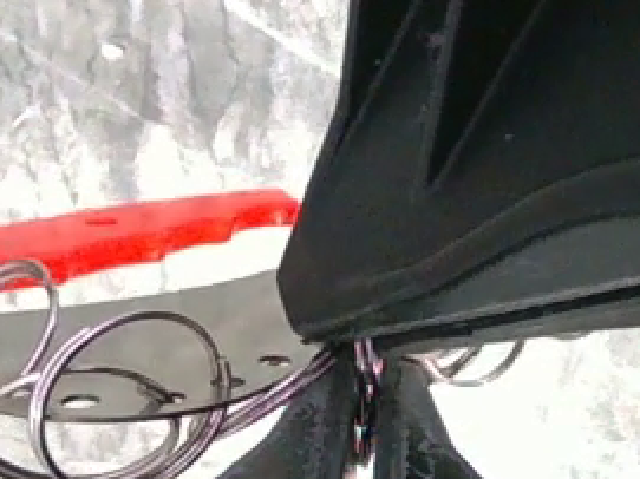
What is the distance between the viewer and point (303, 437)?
110mm

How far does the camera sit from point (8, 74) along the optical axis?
27.3cm

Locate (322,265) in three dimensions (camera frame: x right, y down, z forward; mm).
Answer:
(1, 3, 128)

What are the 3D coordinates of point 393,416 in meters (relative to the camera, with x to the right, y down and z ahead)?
(0.009, 0.020, 0.116)

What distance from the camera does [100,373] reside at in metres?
0.137

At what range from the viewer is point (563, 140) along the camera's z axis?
8.4cm

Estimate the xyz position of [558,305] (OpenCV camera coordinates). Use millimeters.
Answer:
(24, 7, 99)

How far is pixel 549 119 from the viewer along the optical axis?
87 mm

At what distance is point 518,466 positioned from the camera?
0.337 meters

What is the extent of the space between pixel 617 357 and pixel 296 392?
241mm

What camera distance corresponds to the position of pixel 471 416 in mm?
329

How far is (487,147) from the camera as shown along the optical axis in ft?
0.315

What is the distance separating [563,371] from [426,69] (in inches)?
9.62

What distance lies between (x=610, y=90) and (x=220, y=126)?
218 millimetres

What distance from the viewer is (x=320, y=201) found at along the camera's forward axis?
0.131 meters
